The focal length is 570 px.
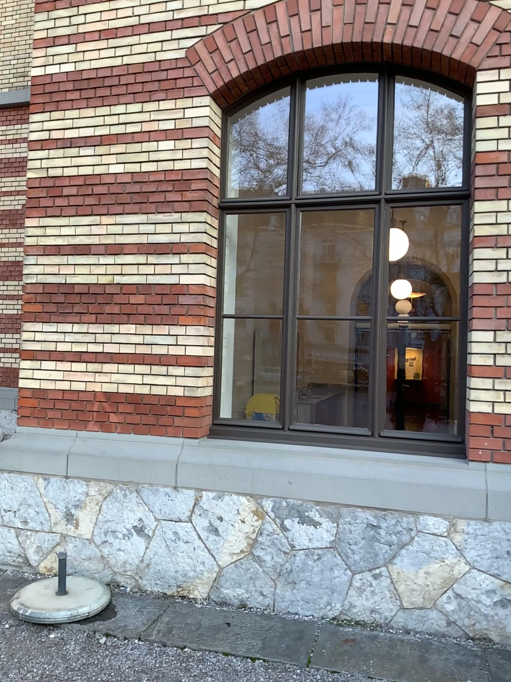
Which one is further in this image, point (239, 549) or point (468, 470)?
point (239, 549)

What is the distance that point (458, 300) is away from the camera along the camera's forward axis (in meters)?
3.56

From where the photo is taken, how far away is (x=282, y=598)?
11.7 ft

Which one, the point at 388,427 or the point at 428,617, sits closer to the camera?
the point at 428,617

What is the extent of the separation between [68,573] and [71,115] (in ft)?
10.6

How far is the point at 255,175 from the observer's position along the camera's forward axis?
14.7 ft

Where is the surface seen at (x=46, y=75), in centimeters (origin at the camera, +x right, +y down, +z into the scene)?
(-157, -199, 429)

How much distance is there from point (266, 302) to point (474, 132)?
1880 mm

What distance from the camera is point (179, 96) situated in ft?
13.1

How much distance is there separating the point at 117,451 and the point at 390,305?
211 cm

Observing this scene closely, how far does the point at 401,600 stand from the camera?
341 centimetres

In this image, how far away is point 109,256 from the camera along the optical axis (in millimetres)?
4105

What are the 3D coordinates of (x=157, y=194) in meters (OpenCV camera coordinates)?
(-0.68, -1.03, 4.01)

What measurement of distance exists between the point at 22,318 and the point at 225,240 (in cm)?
164

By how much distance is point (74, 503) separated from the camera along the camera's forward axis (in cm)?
403

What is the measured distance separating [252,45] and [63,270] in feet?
6.74

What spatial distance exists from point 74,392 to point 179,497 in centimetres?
111

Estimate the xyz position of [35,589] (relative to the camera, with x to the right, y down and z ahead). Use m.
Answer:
(-1.36, 1.54, 3.56)

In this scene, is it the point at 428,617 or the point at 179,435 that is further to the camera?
the point at 179,435

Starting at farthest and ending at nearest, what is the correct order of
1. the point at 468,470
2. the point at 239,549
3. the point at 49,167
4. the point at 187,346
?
the point at 49,167 → the point at 187,346 → the point at 239,549 → the point at 468,470

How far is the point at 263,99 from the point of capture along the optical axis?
4129mm

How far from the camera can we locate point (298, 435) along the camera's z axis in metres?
3.85

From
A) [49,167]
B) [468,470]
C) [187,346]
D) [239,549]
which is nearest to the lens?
[468,470]
